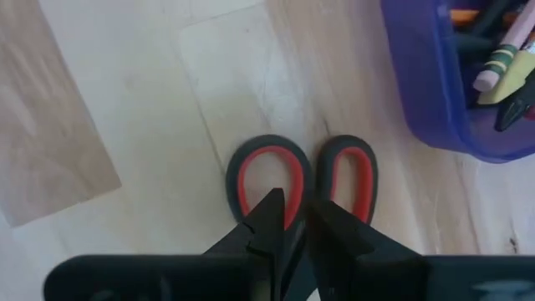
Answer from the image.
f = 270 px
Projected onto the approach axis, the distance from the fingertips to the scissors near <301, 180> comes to 0.016m.
